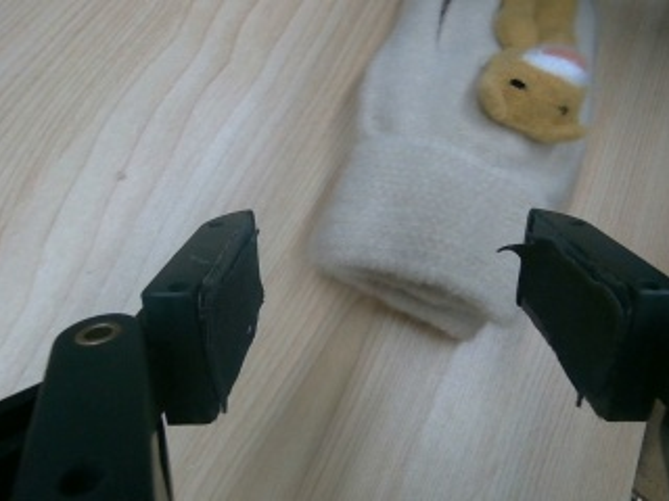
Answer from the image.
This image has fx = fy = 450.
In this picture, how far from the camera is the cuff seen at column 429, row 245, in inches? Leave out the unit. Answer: 5.8
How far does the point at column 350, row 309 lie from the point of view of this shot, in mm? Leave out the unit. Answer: 177
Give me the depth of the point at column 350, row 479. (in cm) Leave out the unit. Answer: 15.8
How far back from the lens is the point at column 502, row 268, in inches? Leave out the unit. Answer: 5.8
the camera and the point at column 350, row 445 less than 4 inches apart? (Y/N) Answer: N
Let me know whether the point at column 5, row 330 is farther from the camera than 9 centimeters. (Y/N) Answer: Y
